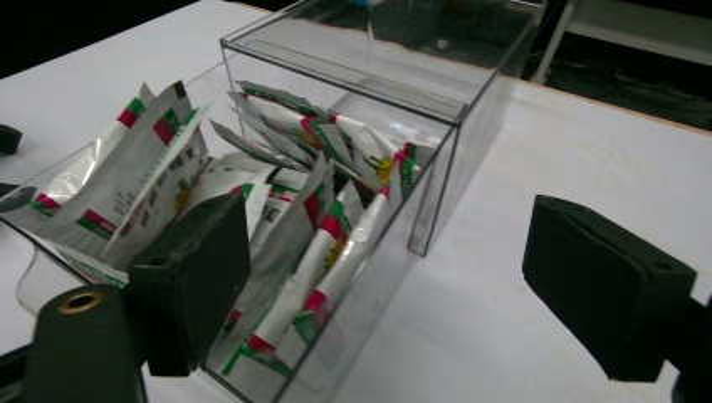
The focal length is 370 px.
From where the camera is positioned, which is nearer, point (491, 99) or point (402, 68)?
point (491, 99)

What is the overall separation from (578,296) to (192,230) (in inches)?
3.18

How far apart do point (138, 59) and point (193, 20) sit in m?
0.119

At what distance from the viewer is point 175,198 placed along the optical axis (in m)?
0.162

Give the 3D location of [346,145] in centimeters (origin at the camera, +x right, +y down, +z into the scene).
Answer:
(-0.5, -3.3, 21.6)

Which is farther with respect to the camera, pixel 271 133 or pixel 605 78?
pixel 605 78

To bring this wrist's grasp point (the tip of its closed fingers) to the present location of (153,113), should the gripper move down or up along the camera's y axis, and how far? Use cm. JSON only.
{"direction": "up", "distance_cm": 4.6}

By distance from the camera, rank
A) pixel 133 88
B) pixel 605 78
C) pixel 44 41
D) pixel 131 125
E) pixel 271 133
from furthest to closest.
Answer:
1. pixel 605 78
2. pixel 44 41
3. pixel 133 88
4. pixel 271 133
5. pixel 131 125

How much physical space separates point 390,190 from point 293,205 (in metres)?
0.037

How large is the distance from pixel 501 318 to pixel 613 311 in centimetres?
16.7

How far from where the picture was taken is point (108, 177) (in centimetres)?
15.2

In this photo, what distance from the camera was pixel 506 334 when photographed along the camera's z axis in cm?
21.4

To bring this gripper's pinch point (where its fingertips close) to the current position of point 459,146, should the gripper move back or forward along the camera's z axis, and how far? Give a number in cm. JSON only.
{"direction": "forward", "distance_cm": 7.3}

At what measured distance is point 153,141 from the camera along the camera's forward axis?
0.168m

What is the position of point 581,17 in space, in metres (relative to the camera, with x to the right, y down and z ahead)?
(0.921, -0.746, 1.471)

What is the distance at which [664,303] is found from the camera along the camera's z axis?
6.2cm

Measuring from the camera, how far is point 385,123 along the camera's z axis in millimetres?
200

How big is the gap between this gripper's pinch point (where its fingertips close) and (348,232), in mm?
34

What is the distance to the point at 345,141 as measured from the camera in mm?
214

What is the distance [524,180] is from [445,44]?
0.144 meters

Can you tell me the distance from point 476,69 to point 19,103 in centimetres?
44.8

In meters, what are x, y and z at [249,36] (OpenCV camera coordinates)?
(-0.067, -0.104, 0.229)

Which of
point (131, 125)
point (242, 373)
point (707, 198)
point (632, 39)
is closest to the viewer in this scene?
point (242, 373)

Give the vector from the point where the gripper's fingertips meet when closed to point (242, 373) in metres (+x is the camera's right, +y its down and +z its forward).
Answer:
(-0.046, 0.051, 0.008)

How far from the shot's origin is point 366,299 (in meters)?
0.156

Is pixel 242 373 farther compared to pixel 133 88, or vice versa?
pixel 133 88

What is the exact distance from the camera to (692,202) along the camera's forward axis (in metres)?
0.292
